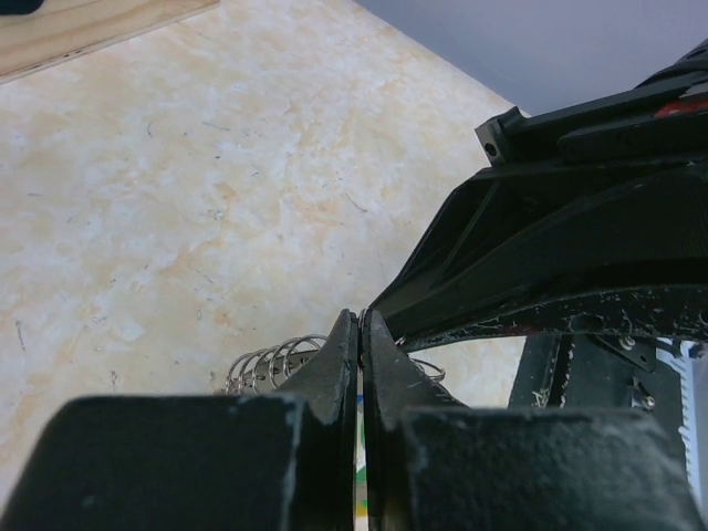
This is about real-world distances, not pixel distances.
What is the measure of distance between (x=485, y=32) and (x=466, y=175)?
30.6cm

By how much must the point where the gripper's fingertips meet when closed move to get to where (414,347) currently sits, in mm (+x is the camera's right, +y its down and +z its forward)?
(19, 10, 7)

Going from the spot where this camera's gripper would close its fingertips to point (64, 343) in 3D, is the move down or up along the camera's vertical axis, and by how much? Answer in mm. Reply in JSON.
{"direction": "down", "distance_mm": 25}

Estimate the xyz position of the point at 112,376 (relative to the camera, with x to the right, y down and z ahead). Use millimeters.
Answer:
(-141, 63, 244)

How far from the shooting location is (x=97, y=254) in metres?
0.280

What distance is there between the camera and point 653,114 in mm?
110

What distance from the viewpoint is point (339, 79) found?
1.625 feet

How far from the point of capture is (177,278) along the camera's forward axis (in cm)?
29.1

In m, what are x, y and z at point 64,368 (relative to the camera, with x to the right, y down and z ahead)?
(-0.164, 0.057, 0.237)

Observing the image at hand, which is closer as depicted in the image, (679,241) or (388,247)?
(679,241)

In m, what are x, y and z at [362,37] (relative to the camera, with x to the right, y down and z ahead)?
(0.003, -0.304, 0.571)

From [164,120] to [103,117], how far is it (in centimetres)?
4.6

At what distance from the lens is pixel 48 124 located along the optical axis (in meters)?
0.323

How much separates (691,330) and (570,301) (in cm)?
3.0

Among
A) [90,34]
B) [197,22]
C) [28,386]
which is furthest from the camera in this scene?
[197,22]

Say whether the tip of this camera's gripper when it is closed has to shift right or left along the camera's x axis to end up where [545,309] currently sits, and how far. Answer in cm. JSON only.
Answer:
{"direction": "right", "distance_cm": 5.7}

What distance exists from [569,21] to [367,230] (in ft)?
1.524

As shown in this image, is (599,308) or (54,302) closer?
(599,308)

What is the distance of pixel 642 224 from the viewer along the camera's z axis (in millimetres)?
105

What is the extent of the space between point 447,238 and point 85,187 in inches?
10.52

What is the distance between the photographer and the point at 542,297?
13.3 cm

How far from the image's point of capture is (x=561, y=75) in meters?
0.632

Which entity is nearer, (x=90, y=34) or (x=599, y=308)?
(x=599, y=308)

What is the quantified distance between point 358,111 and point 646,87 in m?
0.385

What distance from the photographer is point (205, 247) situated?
311 millimetres

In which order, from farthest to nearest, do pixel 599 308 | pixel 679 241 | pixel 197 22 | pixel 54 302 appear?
pixel 197 22 → pixel 54 302 → pixel 599 308 → pixel 679 241

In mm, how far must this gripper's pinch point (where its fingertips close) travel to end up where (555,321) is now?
62
